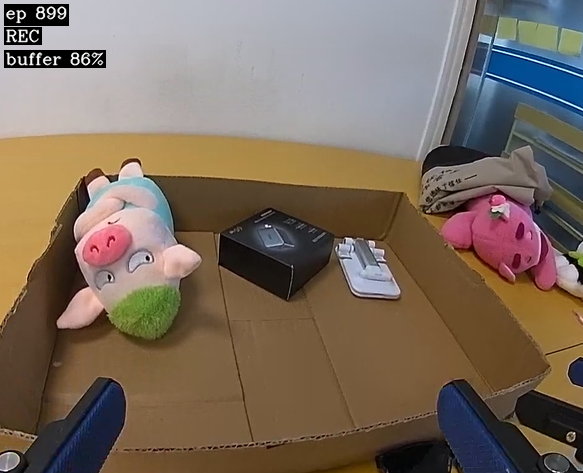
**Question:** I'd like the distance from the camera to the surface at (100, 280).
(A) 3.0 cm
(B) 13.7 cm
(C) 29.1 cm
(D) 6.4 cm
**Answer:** C

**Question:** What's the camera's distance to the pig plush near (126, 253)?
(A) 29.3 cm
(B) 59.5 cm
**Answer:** A

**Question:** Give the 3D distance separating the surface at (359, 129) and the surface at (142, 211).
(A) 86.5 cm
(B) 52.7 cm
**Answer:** A

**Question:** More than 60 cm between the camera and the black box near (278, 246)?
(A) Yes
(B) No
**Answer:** B

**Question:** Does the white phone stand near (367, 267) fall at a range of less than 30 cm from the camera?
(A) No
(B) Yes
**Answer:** A

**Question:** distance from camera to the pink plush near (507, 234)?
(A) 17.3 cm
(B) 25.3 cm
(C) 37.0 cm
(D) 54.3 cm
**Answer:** D

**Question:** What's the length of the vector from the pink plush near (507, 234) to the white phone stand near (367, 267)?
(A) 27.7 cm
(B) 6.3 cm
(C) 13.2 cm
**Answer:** A

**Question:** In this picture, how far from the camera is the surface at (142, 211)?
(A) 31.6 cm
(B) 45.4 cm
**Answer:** A

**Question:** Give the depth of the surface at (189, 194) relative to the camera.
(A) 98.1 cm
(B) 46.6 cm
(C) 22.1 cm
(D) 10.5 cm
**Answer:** B

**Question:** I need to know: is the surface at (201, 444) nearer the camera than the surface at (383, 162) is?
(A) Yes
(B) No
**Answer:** A

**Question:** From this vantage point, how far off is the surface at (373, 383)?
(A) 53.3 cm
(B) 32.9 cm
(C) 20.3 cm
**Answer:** B

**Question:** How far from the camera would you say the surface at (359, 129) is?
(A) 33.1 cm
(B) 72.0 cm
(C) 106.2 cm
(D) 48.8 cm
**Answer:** C

